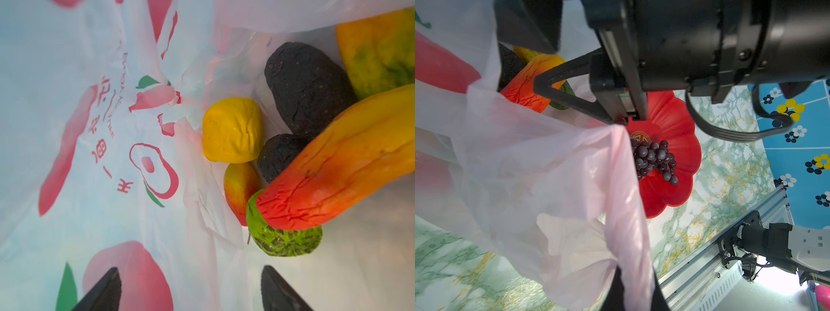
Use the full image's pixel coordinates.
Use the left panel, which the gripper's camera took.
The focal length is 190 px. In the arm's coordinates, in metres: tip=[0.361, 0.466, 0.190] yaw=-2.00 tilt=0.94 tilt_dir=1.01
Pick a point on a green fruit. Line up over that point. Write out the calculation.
Green fruit: pixel (283, 238)
Going straight down, the gripper lands at: (275, 219)
Error right in the image ≈ -0.006 m, ignoring height (the point only appears right of the landing spot because of the viewpoint)
Error up in the image ≈ -0.036 m
Image right, in the arm's axes = (cos(yaw), sin(yaw)) = (cos(-2.00), sin(-2.00)) = (-0.416, -0.909)
Image up, in the arm's axes = (-sin(yaw), cos(yaw)) = (0.909, -0.416)
Move = error right · image right + error up · image up = -0.006 · (-0.416, -0.909) + (-0.036) · (0.909, -0.416) = (-0.030, 0.020) m
Target = tip + move = (0.361, 0.466) + (-0.030, 0.020) = (0.331, 0.486) m
Distance to move = √((-0.030)² + 0.020²) = 0.036 m
Lined up before the move (within 0.02 m)? 0.036 ≥ 0.02, so no
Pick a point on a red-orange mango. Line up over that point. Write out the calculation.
Red-orange mango: pixel (346, 157)
Going straight down, the gripper lands at: (275, 219)
Error right in the image ≈ 0.028 m
Error up in the image ≈ 0.050 m
Image right, in the arm's axes = (cos(yaw), sin(yaw)) = (cos(-2.00), sin(-2.00)) = (-0.416, -0.909)
Image up, in the arm's axes = (-sin(yaw), cos(yaw)) = (0.909, -0.416)
Move = error right · image right + error up · image up = 0.028 · (-0.416, -0.909) + 0.050 · (0.909, -0.416) = (0.034, -0.046) m
Target = tip + move = (0.361, 0.466) + (0.034, -0.046) = (0.395, 0.420) m
Distance to move = √(0.034² + (-0.046)²) = 0.057 m
Lined up before the move (within 0.02 m)? 0.057 ≥ 0.02, so no
